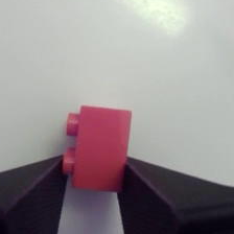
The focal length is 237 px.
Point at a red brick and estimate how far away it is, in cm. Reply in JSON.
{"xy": [99, 145], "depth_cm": 9.5}
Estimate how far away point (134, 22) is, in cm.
12.3
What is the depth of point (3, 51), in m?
0.12
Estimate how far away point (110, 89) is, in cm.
11.9
